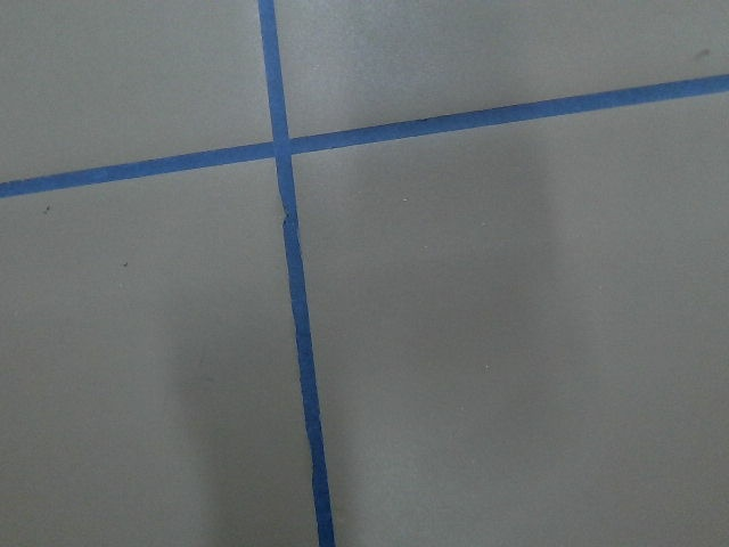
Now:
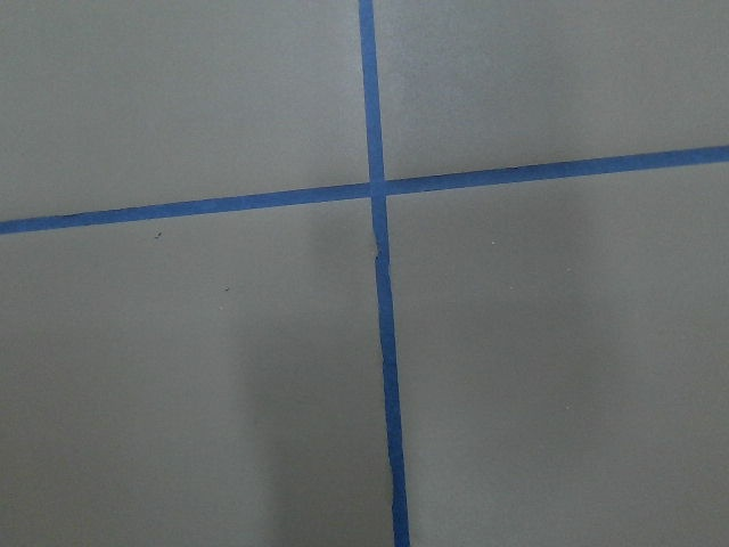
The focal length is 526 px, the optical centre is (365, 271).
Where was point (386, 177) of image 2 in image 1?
[291, 134]
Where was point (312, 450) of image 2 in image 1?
[226, 431]
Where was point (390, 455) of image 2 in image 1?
[308, 430]
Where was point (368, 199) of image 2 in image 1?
[272, 160]
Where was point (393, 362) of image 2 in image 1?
[307, 333]
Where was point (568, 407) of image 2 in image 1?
[490, 368]
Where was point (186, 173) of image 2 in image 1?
[73, 140]
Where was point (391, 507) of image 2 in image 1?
[312, 484]
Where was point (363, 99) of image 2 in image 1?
[262, 51]
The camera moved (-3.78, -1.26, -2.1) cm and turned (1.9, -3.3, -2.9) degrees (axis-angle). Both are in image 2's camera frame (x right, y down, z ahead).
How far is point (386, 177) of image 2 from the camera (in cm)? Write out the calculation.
Match in image 1: (291, 134)
Lens distortion: small
Without the rotation = (291, 134) rotated by (-1.9, 3.3, 2.9) degrees = (329, 150)
Shift in x = 329 − 386 = -57 px
Pixels from centre = 329 − 365 = -36 px
Depth = (focal length × move right − pixels from centre × move ahead) ÷ shift = (526 × (-3.78) − (-36) × (-2.1)) ÷ (-57) = (-1988.28 − 75.6) ÷ (-57) = -2063.88 ÷ (-57) = 36.2 cm
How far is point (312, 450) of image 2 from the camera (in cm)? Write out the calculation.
Match in image 1: (226, 431)
Lens distortion: small
Without the rotation = (226, 431) rotated by (-1.9, 3.3, 2.9) degrees = (248, 441)
Shift in x = 248 − 312 = -64 px
Pixels from centre = 248 − 365 = -117 px
Depth = (focal length × move right − pixels from centre × move ahead) ÷ shift = (526 × (-3.78) − (-117) × (-2.1)) ÷ (-64) = (-1988.28 − 245.7) ÷ (-64) = -2233.98 ÷ (-64) = 34.9 cm
